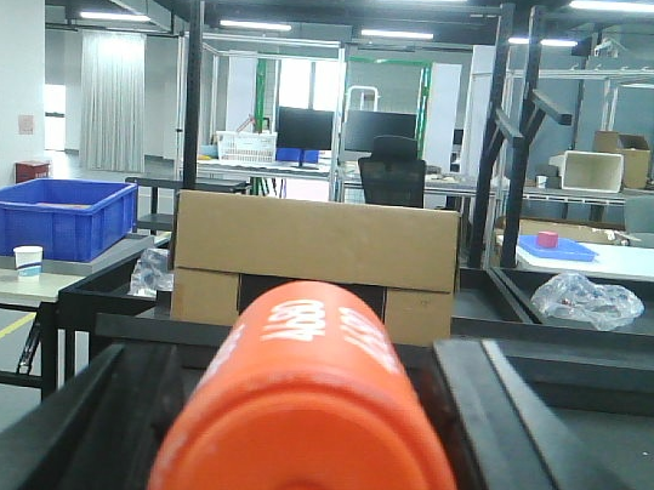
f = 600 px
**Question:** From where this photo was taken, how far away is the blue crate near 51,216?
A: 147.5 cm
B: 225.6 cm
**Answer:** A: 147.5 cm

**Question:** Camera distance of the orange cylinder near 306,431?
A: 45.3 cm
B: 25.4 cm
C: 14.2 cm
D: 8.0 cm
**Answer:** D: 8.0 cm

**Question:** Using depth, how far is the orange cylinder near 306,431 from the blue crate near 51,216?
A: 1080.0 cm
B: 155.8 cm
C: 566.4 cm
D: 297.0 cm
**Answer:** B: 155.8 cm

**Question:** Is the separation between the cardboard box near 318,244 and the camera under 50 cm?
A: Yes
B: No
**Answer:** B: No

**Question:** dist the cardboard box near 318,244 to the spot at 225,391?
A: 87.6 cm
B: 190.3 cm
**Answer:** A: 87.6 cm

